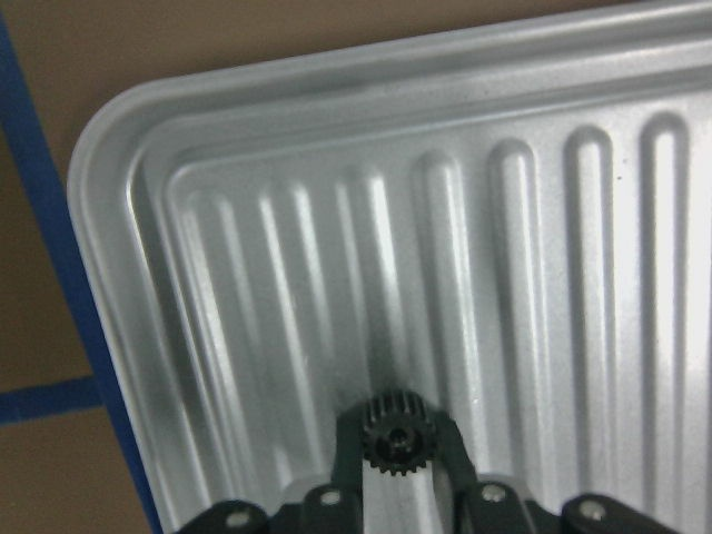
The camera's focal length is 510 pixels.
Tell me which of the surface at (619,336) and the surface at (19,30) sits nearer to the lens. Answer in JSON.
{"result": "surface at (19,30)"}
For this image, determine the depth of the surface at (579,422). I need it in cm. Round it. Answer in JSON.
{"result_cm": 16}
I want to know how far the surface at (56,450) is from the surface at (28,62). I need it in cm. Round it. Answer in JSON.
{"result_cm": 11}
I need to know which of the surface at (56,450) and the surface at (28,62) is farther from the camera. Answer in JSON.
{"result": "surface at (56,450)"}
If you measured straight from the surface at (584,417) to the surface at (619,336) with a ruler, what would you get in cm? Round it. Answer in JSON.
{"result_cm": 3}
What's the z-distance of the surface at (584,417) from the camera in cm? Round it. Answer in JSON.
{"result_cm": 16}
